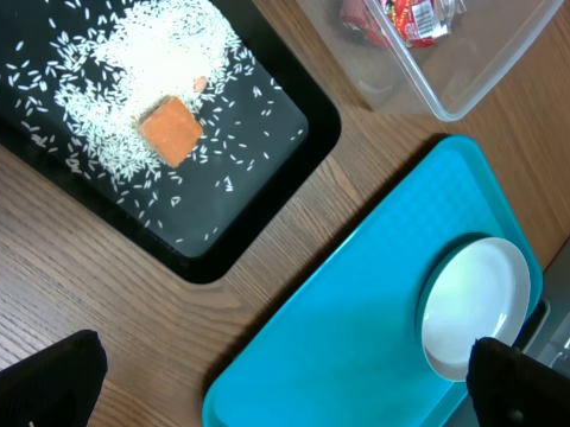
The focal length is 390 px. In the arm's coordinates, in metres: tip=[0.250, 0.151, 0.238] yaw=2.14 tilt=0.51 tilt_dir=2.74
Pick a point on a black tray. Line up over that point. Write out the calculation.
Black tray: pixel (221, 217)
Going straight down, the gripper lands at: (160, 206)
Error right in the image ≈ 0.050 m
Error up in the image ≈ -0.012 m
Image right, in the arm's axes = (cos(yaw), sin(yaw)) = (cos(2.14), sin(2.14)) = (-0.539, 0.842)
Image up, in the arm's axes = (-sin(yaw), cos(yaw)) = (-0.842, -0.539)
Move = error right × image right + error up × image up = 0.050 × (-0.539, 0.842) + (-0.012) × (-0.842, -0.539) = (-0.017, 0.049) m
New position = tip + move = (0.250, 0.151) + (-0.017, 0.049) = (0.233, 0.200) m
Length of the move = √((-0.017)² + 0.049²) = 0.052 m
Lined up before moving (within 0.02 m)? 0.052 ≥ 0.02, so no
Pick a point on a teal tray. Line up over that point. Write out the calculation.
Teal tray: pixel (329, 369)
Going straight down, the gripper lands at: (160, 206)
Error right in the image ≈ 0.167 m
Error up in the image ≈ -0.189 m
Image right, in the arm's axes = (cos(yaw), sin(yaw)) = (cos(2.14), sin(2.14)) = (-0.539, 0.842)
Image up, in the arm's axes = (-sin(yaw), cos(yaw)) = (-0.842, -0.539)
Move = error right × image right + error up × image up = 0.167 × (-0.539, 0.842) + (-0.189) × (-0.842, -0.539) = (0.069, 0.242) m
New position = tip + move = (0.250, 0.151) + (0.069, 0.242) = (0.319, 0.393) m
Length of the move = √(0.069² + 0.242²) = 0.252 m
Lined up before moving (within 0.02 m)? 0.252 ≥ 0.02, so no
